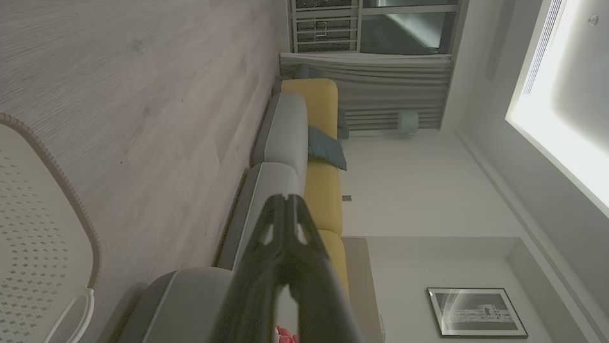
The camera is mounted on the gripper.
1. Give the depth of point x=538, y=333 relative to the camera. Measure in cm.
247.0
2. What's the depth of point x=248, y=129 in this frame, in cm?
217.0
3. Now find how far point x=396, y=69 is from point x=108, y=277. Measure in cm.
410.0
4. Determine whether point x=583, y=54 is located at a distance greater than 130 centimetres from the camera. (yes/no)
yes
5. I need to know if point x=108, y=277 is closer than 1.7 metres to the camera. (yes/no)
yes
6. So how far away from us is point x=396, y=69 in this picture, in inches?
161.9
